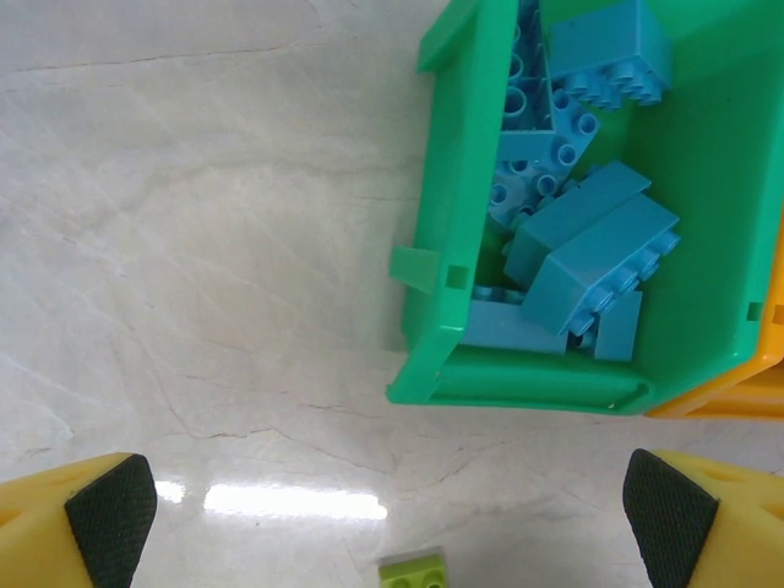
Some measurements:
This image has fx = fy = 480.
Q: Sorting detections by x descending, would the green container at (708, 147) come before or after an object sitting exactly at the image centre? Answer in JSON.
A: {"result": "before"}
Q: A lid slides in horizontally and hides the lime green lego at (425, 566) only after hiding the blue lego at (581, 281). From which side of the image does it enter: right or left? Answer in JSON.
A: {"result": "right"}
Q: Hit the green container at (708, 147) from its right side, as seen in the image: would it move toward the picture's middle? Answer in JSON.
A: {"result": "yes"}
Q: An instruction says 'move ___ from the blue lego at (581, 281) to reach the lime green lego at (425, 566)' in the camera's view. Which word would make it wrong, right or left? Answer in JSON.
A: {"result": "right"}
